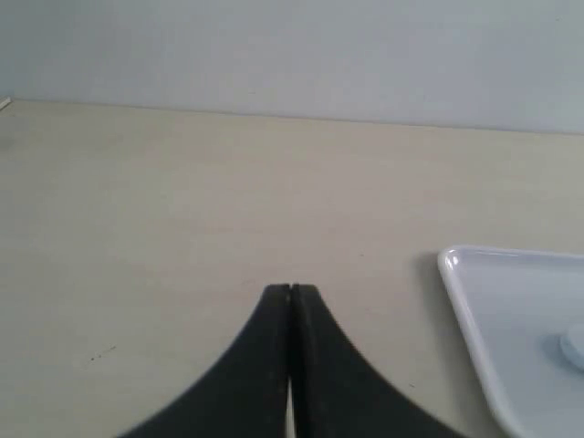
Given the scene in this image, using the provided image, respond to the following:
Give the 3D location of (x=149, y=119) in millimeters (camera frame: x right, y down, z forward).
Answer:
(-202, -114, 645)

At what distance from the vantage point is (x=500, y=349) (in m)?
0.34

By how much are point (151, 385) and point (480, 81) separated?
1.959 feet

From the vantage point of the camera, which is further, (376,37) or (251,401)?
(376,37)

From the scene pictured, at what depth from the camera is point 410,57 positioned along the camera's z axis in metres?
0.64

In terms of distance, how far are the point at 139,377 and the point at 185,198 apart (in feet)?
0.71

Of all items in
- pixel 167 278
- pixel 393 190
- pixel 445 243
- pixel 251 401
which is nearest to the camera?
pixel 251 401

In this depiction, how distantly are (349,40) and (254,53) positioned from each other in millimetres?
134

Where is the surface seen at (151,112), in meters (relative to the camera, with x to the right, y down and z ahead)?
(-0.204, -0.127, 0.664)

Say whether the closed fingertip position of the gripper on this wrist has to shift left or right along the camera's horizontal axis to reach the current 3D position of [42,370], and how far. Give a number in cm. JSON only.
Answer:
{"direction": "left", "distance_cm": 16.5}

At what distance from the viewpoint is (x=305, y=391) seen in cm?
7.6

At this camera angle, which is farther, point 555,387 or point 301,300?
point 555,387

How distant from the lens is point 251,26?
2.006 ft

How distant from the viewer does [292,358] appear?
9.9 centimetres

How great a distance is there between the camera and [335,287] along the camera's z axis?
0.38 m

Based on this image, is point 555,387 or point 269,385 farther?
point 555,387

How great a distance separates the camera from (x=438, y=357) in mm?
332

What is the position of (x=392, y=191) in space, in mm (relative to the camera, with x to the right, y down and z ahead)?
(120, -9, 527)

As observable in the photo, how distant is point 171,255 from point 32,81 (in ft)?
1.39

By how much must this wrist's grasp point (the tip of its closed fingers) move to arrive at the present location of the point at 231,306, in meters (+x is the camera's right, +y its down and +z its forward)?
(-0.049, 0.054, 0.238)

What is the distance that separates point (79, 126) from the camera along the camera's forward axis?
610 mm

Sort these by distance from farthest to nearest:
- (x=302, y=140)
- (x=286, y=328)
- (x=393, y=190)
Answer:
(x=302, y=140) > (x=393, y=190) > (x=286, y=328)

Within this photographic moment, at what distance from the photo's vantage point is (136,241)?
41.7 cm

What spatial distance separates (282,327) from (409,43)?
61.1 centimetres

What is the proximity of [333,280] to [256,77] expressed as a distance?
0.37m

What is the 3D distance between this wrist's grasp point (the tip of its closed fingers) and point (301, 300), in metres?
0.02

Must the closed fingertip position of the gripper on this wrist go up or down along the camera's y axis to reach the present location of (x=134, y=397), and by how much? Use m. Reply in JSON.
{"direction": "down", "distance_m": 0.095}
